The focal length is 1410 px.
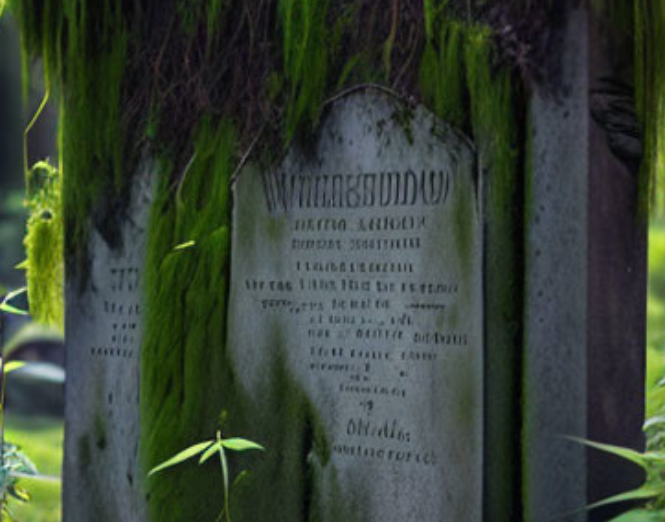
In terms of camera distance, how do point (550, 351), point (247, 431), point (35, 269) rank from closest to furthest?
point (550, 351), point (247, 431), point (35, 269)

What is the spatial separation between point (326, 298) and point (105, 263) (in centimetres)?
99

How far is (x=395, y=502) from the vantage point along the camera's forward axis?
3.74m

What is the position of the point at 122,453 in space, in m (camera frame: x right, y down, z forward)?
(-0.67, 0.62, 4.49)

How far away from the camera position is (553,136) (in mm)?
3456

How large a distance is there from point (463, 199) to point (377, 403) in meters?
0.60

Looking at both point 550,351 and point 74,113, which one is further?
point 74,113

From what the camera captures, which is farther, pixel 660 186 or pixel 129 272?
pixel 129 272

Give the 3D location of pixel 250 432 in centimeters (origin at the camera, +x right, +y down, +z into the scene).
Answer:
(-24, 50, 412)

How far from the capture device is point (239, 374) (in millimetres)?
4156

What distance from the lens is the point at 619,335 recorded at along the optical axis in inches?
138

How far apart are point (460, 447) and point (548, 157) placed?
75 centimetres

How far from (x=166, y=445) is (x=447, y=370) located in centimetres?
107

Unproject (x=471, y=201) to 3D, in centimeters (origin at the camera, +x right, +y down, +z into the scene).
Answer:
(34, -15, 360)

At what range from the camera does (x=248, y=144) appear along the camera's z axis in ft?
13.7

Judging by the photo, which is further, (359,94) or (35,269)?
(35,269)

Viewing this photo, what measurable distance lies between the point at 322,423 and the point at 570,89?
115 cm

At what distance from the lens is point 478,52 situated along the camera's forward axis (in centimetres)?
357

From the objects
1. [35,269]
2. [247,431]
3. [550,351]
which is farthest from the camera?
[35,269]

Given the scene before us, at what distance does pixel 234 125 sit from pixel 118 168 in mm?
542

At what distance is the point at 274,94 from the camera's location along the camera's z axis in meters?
4.12

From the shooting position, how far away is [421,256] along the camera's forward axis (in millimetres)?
3705

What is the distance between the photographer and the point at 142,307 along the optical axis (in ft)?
14.6
